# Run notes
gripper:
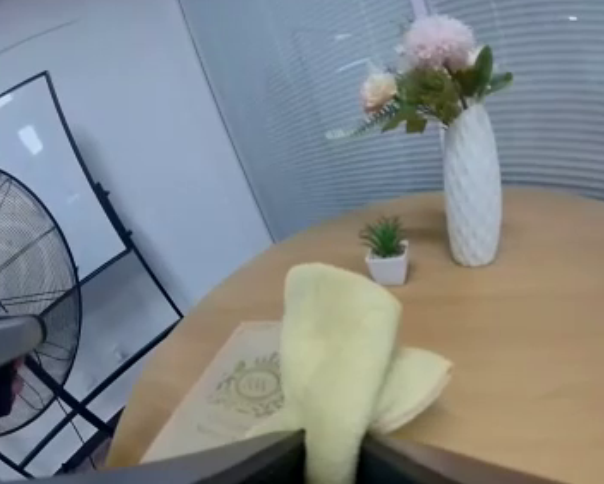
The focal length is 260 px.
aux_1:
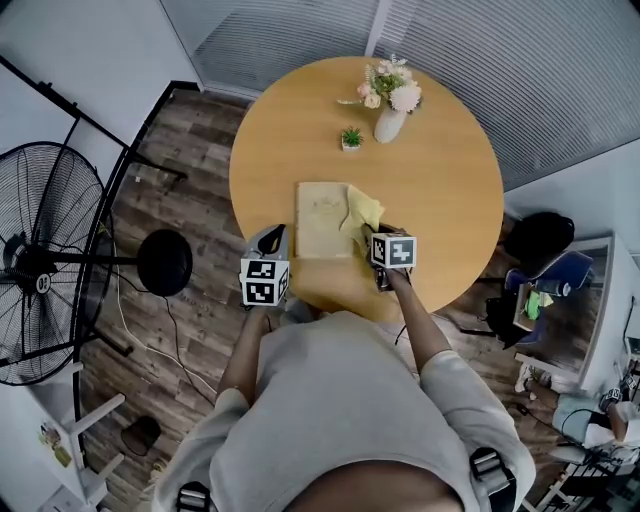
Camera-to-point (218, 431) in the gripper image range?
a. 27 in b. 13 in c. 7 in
c. 7 in
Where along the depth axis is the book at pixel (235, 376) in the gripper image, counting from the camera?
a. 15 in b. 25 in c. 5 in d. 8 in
d. 8 in
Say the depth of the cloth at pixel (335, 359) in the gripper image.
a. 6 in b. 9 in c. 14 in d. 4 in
d. 4 in
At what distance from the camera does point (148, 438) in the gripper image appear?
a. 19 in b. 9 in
b. 9 in
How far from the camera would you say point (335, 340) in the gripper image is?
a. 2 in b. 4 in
b. 4 in
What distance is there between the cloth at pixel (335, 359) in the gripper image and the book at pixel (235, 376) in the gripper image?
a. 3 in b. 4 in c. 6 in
c. 6 in
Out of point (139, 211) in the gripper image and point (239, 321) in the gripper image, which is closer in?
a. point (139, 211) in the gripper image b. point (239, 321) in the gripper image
b. point (239, 321) in the gripper image
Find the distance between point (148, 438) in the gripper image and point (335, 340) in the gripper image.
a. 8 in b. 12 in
b. 12 in
